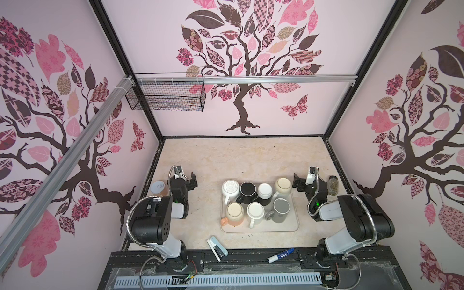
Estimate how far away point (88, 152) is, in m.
0.667
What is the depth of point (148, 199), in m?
0.518
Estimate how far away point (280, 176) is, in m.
1.034
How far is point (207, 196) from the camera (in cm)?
95.1
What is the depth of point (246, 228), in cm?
83.5
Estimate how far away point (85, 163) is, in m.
0.660
